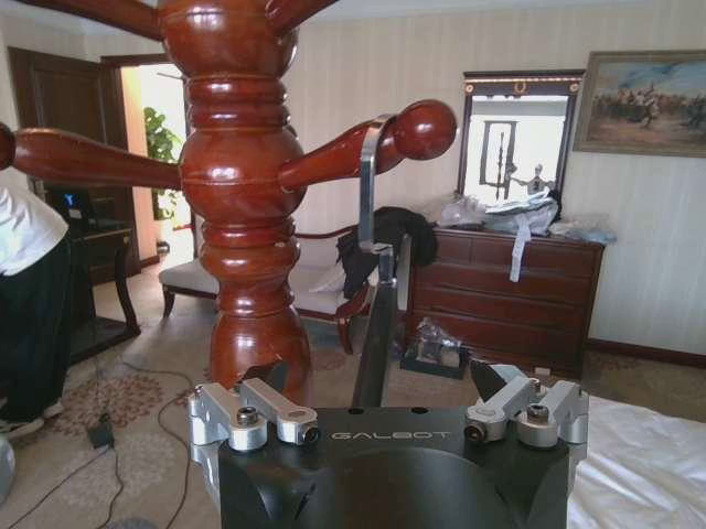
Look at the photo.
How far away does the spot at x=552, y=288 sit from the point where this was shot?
I'd estimate 272 centimeters.
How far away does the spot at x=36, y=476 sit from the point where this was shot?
I'd estimate 181 centimeters.
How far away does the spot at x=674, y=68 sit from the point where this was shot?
I'd estimate 263 centimeters.
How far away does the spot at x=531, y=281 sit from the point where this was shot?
I'd estimate 276 centimeters.
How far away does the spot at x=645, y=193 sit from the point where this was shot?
I'd estimate 285 centimeters.
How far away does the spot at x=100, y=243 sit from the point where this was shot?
I'd estimate 279 centimeters.
